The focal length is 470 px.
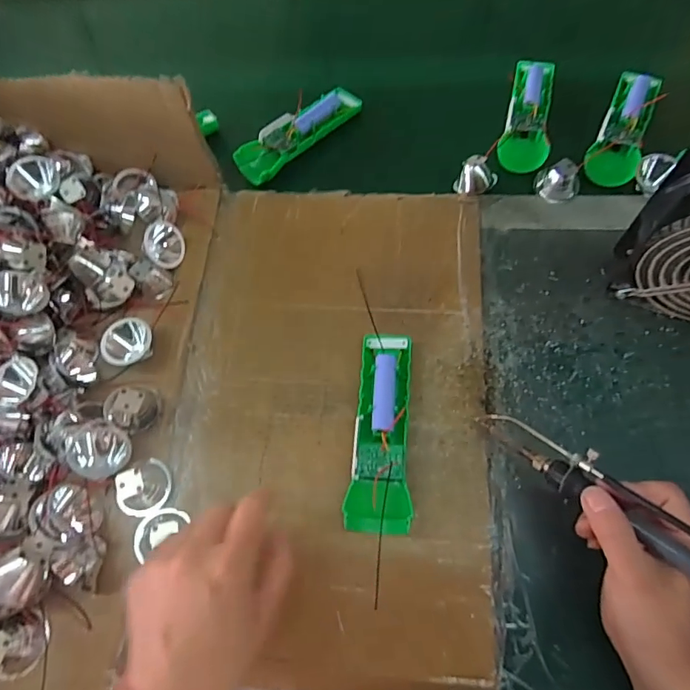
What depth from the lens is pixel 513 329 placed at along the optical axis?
42.2cm

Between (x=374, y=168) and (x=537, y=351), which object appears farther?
(x=374, y=168)

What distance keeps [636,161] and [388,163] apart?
0.449 m

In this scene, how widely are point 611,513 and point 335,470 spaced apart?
7.89 inches

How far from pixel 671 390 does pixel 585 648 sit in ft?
0.685

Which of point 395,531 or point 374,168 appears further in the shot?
point 374,168

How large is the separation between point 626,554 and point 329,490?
0.695 feet

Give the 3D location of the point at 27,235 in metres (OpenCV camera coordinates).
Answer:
(-0.272, -0.094, 0.401)

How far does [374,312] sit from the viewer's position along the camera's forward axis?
0.439 meters

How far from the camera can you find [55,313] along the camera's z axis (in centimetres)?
41.4

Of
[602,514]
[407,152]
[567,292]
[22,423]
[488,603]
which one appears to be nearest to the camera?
[602,514]

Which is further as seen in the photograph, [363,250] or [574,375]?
[363,250]

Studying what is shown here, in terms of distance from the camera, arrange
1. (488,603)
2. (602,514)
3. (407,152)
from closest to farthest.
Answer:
(602,514) < (488,603) < (407,152)

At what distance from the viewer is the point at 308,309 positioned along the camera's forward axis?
450 mm

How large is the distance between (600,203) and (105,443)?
1.596 ft

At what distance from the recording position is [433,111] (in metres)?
0.751

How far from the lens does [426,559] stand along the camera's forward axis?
0.354 meters

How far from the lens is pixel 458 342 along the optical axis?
41.7cm

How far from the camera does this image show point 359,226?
468 millimetres

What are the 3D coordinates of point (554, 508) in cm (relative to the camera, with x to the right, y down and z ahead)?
(16.3, 12.8, 36.5)

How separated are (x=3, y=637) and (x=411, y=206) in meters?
0.471

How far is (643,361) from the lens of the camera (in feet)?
1.309

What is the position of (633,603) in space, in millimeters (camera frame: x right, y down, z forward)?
(173, 155, 281)
